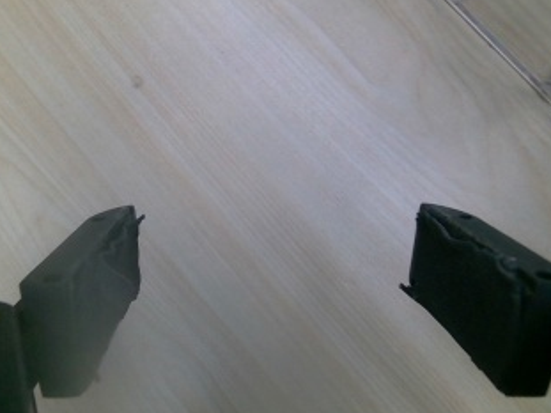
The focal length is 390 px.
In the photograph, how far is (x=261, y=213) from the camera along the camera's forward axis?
179 millimetres

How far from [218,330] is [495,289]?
0.427 ft

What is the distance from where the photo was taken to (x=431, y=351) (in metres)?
0.18

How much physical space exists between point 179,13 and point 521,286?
0.18 m

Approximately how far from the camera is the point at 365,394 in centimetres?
17.6

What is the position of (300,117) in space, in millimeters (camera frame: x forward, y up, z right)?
(180, 41, 11)

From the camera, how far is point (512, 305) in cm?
7.0

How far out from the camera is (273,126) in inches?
7.10

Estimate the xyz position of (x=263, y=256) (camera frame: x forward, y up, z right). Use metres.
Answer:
(0.179, -0.023, -0.006)

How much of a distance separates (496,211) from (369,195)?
0.06 m

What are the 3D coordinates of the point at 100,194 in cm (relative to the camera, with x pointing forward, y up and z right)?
(18.1, 0.6, -8.6)

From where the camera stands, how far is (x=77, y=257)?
6.9 centimetres

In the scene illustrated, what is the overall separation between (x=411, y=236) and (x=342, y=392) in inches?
3.01

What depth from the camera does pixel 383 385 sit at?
17.6 centimetres

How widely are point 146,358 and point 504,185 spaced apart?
181 millimetres

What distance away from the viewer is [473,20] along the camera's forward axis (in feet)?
0.59

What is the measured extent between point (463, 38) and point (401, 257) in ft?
0.34

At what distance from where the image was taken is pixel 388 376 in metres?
0.18
